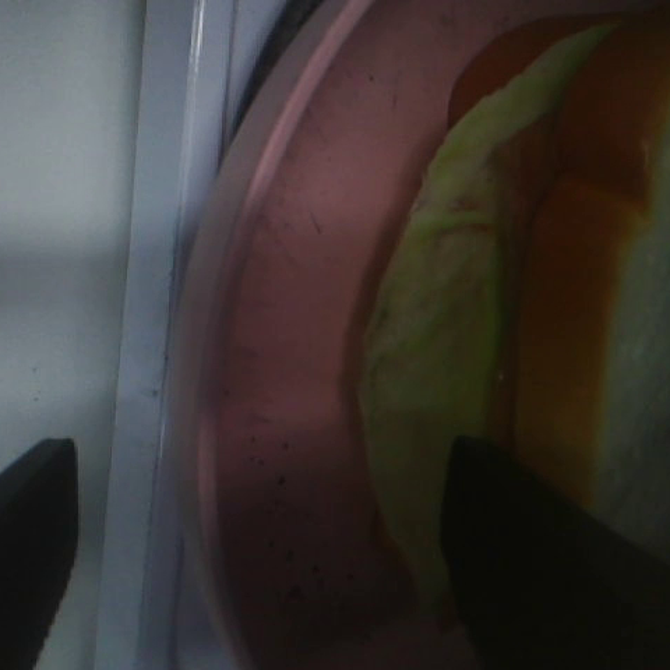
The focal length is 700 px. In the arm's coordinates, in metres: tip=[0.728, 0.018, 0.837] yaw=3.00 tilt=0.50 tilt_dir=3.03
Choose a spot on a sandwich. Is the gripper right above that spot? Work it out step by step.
Sandwich: pixel (543, 278)
Spot straight below the gripper: (167, 391)
Gap right in the picture ≈ 0.066 m
Gap up in the picture ≈ 0.029 m
Picture right, in the arm's axes = (cos(yaw), sin(yaw)) = (cos(3.00), sin(3.00)) = (-0.990, 0.141)
Picture up, in the arm's axes = (-sin(yaw), cos(yaw)) = (-0.141, -0.990)
Move = gap right × picture right + gap up × picture up = 0.066 × (-0.990, 0.141) + 0.029 × (-0.141, -0.990) = (-0.069, -0.019) m
New position = tip + move = (0.728, 0.018) + (-0.069, -0.019) = (0.659, -0.001) m
Length of the move = √((-0.069)² + (-0.019)²) = 0.072 m
Lined up (within 0.02 m)? 0.072 ≥ 0.02, so no
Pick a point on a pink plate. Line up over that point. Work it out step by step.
Pink plate: pixel (293, 349)
Spot straight below the gripper: (167, 391)
Gap right in the picture ≈ 0.022 m
Gap up in the picture ≈ 0.012 m
Picture right, in the arm's axes = (cos(yaw), sin(yaw)) = (cos(3.00), sin(3.00)) = (-0.990, 0.141)
Picture up, in the arm's axes = (-sin(yaw), cos(yaw)) = (-0.141, -0.990)
Move = gap right × picture right + gap up × picture up = 0.022 × (-0.990, 0.141) + 0.012 × (-0.141, -0.990) = (-0.023, -0.009) m
New position = tip + move = (0.728, 0.018) + (-0.023, -0.009) = (0.705, 0.009) m
Length of the move = √((-0.023)² + (-0.009)²) = 0.025 m
Lined up before moving (within 0.02 m)? 0.025 ≥ 0.02, so no
